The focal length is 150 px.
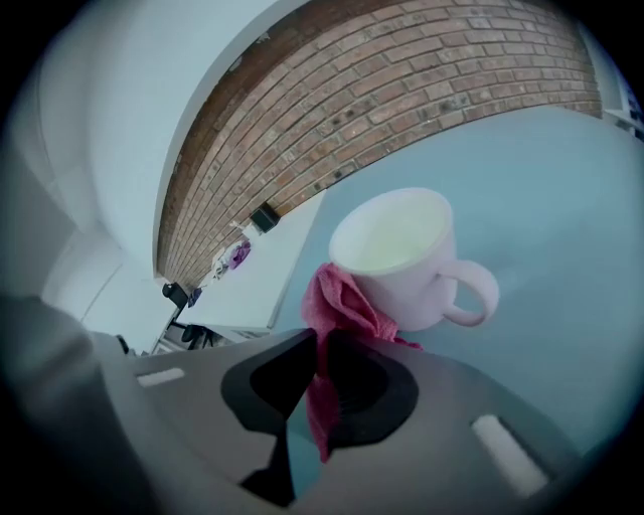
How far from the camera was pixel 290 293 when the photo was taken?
10.30 inches

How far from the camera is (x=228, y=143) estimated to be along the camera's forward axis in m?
0.525

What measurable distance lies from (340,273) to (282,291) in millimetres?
191

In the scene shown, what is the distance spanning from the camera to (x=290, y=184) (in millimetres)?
642

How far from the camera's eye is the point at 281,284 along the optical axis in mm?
289

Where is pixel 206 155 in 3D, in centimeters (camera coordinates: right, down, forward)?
(-59.3, -51.3, 56.7)

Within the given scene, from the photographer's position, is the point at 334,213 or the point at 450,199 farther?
the point at 334,213

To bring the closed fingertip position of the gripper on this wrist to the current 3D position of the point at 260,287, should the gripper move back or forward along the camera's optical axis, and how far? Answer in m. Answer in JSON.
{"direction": "forward", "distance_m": 0.236}

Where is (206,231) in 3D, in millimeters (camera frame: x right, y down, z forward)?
(-881, -191, 966)

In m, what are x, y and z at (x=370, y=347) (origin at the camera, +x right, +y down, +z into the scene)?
(0.025, 0.049, 0.074)

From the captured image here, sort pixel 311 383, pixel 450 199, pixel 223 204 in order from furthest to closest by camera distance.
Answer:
pixel 223 204, pixel 450 199, pixel 311 383

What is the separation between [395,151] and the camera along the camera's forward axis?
469 mm

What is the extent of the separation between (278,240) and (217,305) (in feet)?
1.039

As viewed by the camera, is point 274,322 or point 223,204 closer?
point 274,322

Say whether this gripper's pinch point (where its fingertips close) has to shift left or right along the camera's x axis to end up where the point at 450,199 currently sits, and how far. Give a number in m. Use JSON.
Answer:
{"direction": "right", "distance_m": 0.191}

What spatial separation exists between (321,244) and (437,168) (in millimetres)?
295

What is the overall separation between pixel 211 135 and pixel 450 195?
90.9 centimetres

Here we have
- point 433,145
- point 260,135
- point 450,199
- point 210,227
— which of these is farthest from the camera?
point 210,227

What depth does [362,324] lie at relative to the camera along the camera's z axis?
3.91 inches

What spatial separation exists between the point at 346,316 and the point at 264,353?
2.33 inches

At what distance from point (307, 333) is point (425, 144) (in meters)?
0.605

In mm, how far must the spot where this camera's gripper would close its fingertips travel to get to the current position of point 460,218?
206

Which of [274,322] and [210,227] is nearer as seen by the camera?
[274,322]

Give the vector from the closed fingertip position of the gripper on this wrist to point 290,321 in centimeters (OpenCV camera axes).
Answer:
(-4.4, 4.2, 10.7)

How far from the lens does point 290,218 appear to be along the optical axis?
62.4 cm

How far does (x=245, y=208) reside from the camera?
30.42 inches

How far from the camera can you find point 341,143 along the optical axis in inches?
19.27
